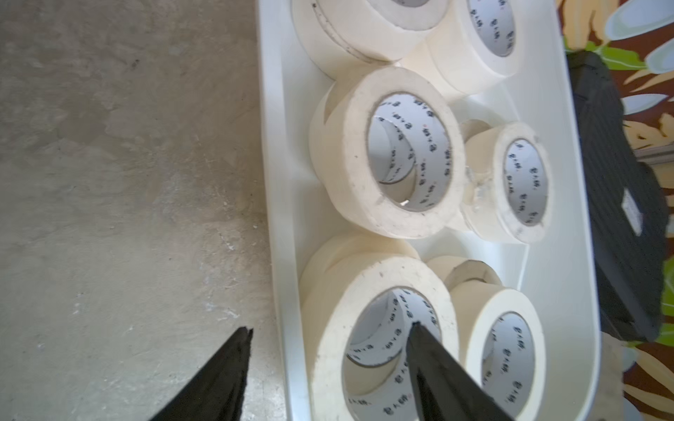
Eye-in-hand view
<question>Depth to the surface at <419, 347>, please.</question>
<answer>Maybe 8.8 cm.</answer>
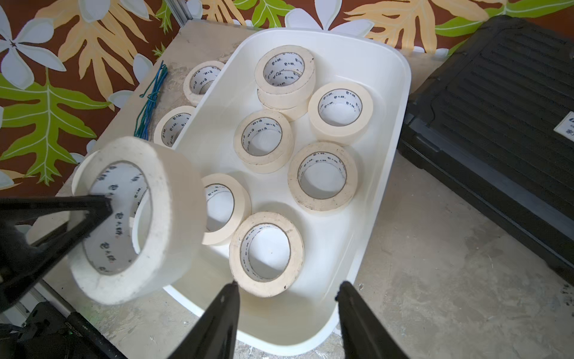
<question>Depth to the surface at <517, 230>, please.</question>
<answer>Maybe 26.7 cm.</answer>
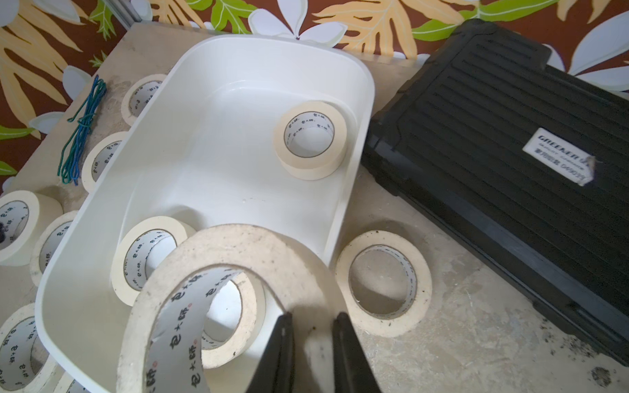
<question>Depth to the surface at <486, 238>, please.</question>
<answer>Maybe 25.8 cm.</answer>
